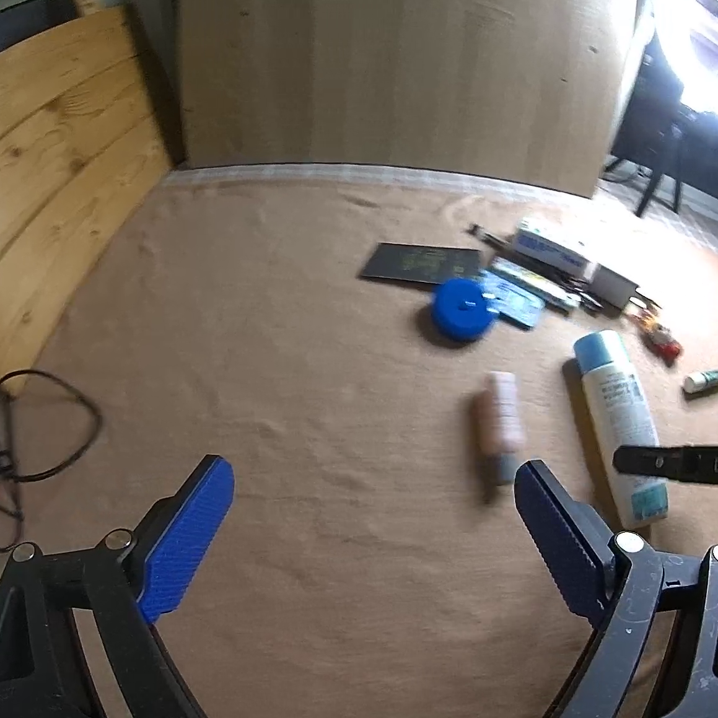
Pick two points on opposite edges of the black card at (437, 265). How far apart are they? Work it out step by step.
True size ≈ 9.5 cm
Edges: (367, 260), (479, 268)
Size in the image = √((479 − 367)² + (268 − 260)²) = 112 px
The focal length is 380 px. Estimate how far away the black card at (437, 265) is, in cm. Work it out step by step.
Distance from the camera = focal length × true size ÷ size in the image = 380 × 9.5 ÷ 112 = 32.2 cm
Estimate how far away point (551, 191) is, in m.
0.43
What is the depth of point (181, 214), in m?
0.36
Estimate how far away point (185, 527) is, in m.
0.08
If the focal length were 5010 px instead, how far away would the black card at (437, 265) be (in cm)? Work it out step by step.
Distance from the camera = focal length × true size ÷ size in the image = 5010 × 9.5 ÷ 112 = 425.0 cm
